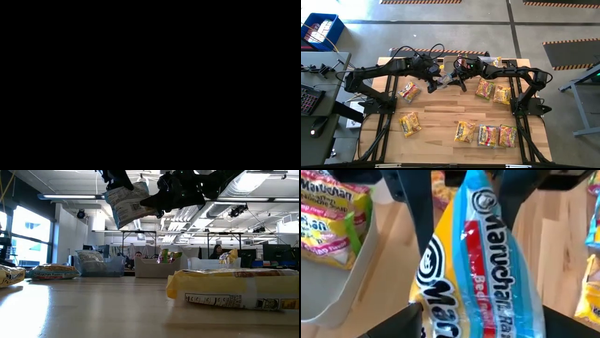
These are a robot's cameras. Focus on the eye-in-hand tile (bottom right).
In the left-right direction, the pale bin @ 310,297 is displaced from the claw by 232 mm left.
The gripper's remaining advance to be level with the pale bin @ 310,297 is 224 mm.
